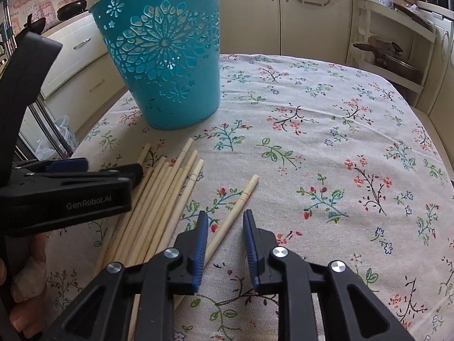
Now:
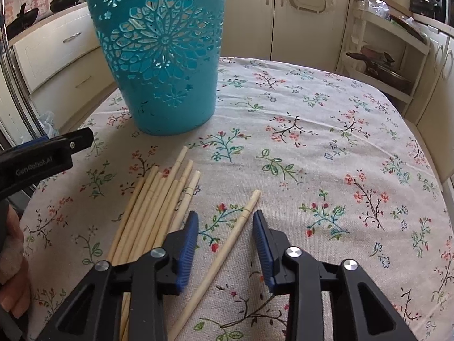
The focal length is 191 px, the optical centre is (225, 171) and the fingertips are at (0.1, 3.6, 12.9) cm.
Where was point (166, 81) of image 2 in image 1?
[169, 79]
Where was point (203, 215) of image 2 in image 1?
[204, 198]
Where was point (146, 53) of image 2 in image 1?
[149, 55]
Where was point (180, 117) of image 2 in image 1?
[185, 111]
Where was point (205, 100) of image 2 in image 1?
[208, 95]
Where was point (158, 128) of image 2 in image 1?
[165, 123]
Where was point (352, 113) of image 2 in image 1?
[355, 101]
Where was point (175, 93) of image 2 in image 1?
[179, 90]
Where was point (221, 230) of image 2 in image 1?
[221, 211]
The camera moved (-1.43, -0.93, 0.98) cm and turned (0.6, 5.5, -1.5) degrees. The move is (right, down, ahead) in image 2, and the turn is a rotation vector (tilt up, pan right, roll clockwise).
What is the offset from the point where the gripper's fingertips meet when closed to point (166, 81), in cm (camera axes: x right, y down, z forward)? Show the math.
Match in image 1: (169, 79)
Lens distortion: noticeable, but triangulation still works here
With the camera's turn undone = (169, 79) rotated by (-0.6, -5.5, 1.5) degrees = (151, 77)
Disparity in x = 151 - 166 = -15 px
Pixels from centre = 151 - 225 = -74 px
Depth = (focal length * move right - pixels from centre * move ahead) / disparity = (191 * (-1.43) - (-74) * 0.98) / (-15) = (-273.13 - (-72.52)) / (-15) = -200.61 / (-15) = 13.4 cm
Right of the camera ≈ -4.7 cm
Down from the camera ≈ -7.2 cm
From the fingertips = (right, down, depth) - fingertips = (-4.7, -7.2, 13.4) - (0.1, 3.6, 12.9) = (-4.8, -10.8, 0.5) cm
Between the fingers? no
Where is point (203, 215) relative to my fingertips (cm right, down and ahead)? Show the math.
Match in image 1: (204, 198)
Lens distortion: small
With the camera's turn undone = (204, 198) rotated by (-0.6, -5.5, 1.5) degrees = (184, 200)
Disparity in x = 184 - 203 = -19 px
Pixels from centre = 184 - 225 = -41 px
Depth = (focal length * move right - pixels from centre * move ahead) / disparity = (191 * (-1.43) - (-41) * 0.98) / (-19) = (-273.13 - (-40.18)) / (-19) = -232.95 / (-19) = 12.3 cm
Right of the camera = (x - centre x) * depth / focal length = (203 - 225) * 12.3 / 191 = -1.4 cm
Down from the camera = (y - centre y) * depth / focal length = (215 - 171) * 12.3 / 191 = 2.8 cm
From the fingertips = (right, down, depth) - fingertips = (-1.4, 2.8, 12.3) - (0.1, 3.6, 12.9) = (-1.5, -0.8, -0.6) cm
Between the fingers? yes
